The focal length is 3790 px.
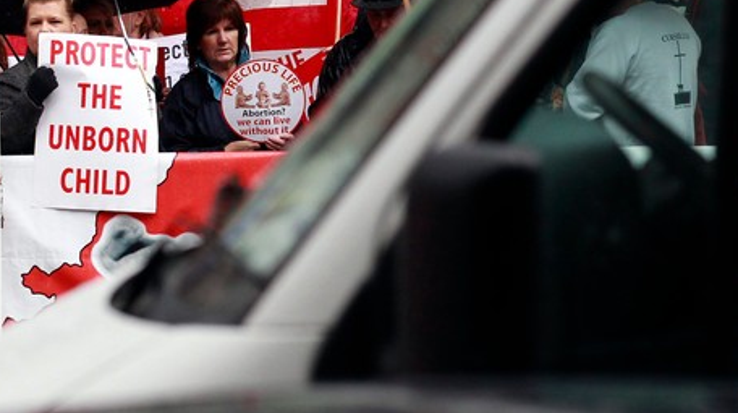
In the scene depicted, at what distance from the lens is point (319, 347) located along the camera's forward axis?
172 inches

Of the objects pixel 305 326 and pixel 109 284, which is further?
pixel 109 284

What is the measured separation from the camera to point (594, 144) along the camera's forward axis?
15.5 feet

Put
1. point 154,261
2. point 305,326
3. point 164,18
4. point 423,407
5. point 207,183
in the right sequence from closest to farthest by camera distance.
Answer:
1. point 423,407
2. point 305,326
3. point 154,261
4. point 207,183
5. point 164,18

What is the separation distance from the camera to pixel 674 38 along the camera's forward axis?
16.8 ft

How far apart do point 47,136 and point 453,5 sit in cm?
1035

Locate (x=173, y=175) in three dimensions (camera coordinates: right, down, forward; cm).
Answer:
(-76, -12, 1488)

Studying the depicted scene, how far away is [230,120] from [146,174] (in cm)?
171

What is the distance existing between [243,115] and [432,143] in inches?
477

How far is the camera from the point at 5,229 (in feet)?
48.6

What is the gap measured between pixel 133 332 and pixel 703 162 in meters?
0.73

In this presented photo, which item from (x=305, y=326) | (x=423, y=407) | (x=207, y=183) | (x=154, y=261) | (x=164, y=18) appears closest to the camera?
(x=423, y=407)

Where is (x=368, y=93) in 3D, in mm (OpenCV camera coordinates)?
(-1, -141, 4713)

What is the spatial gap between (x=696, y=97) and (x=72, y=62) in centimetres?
1018

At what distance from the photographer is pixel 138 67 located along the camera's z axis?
594 inches

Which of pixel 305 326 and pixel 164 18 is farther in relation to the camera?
pixel 164 18

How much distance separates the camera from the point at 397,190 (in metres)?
4.38

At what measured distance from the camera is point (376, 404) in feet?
11.0

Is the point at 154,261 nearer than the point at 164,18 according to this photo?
Yes

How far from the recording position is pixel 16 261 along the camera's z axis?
14.8 m

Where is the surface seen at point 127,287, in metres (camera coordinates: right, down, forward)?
(-0.33, 0.11, 5.17)

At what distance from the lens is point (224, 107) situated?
16.6 meters

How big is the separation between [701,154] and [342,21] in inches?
732
